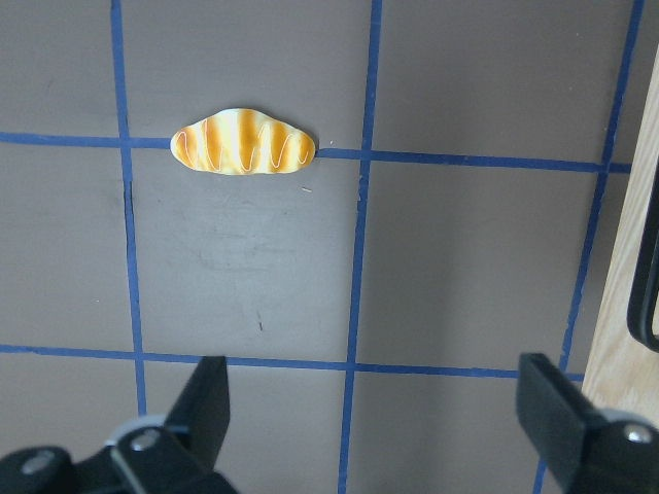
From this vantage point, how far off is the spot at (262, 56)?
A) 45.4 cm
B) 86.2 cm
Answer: A
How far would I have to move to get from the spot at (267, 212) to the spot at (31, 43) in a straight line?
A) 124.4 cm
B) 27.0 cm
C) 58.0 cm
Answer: B
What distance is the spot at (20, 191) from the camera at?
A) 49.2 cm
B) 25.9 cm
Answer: A
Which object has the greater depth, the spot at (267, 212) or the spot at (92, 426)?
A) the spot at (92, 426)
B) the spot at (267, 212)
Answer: A
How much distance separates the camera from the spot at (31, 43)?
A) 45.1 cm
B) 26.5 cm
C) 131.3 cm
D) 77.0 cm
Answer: A
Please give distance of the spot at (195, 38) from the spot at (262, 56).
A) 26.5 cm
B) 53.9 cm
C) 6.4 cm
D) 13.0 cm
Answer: C
